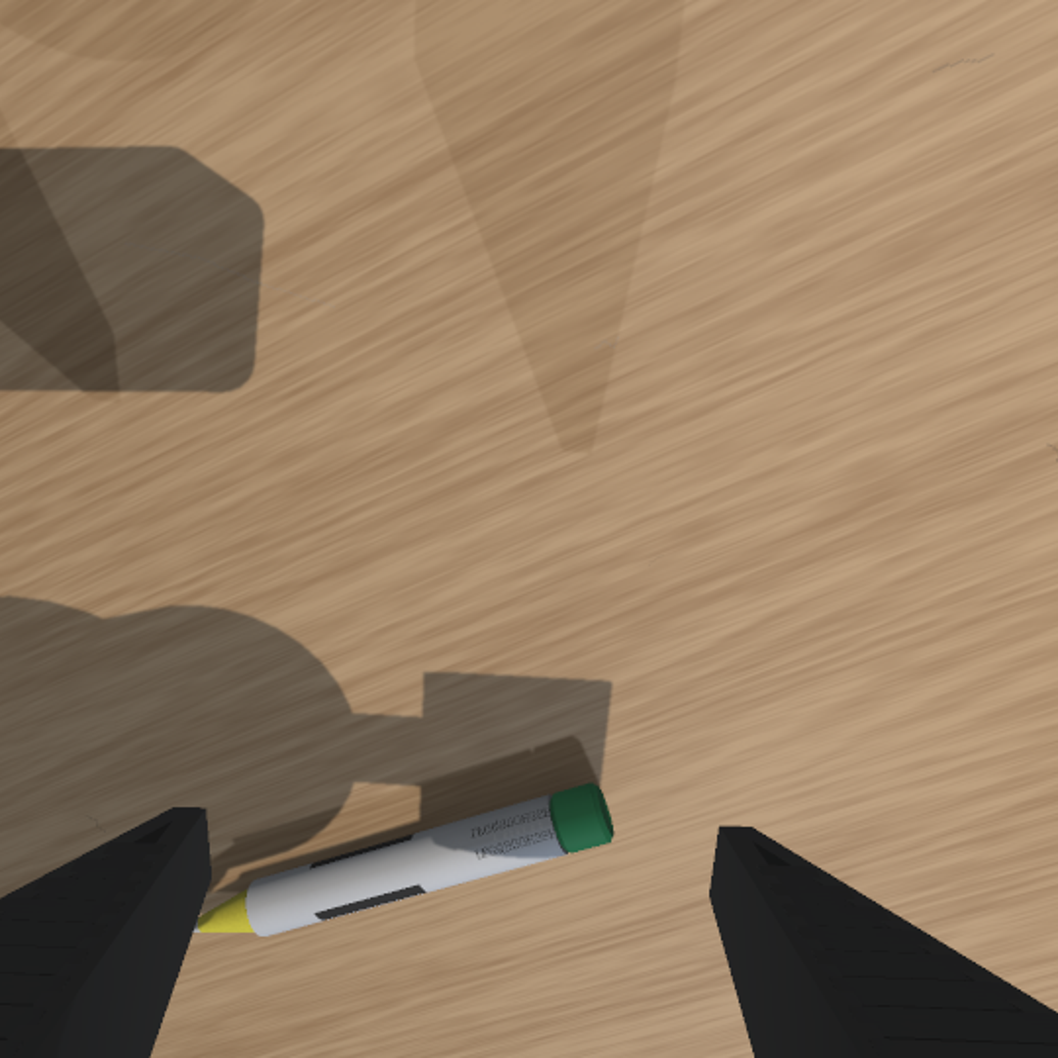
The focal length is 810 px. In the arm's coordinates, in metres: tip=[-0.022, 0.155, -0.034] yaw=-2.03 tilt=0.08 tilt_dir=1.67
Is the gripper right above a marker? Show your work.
Marker: pixel (418, 863)
Going straight down, the gripper lands at: (482, 670)
Gap right in the image ≈ -0.011 m
Gap up in the image ≈ -0.040 m
Image right, in the arm's axes = (cos(yaw), sin(yaw)) = (cos(-2.03), sin(-2.03)) = (-0.443, -0.896)
Image up, in the arm's axes = (-sin(yaw), cos(yaw)) = (0.896, -0.443)
Move = gap right × image right + gap up × image up = -0.011 × (-0.443, -0.896) + (-0.040) × (0.896, -0.443) = (-0.031, 0.028) m
Goal = tip + move = (-0.022, 0.155) + (-0.031, 0.028) = (-0.053, 0.183) m
Distance to move = √((-0.031)² + 0.028²) = 0.042 m
Lined up (within 0.02 m)? 0.042 ≥ 0.02, so no
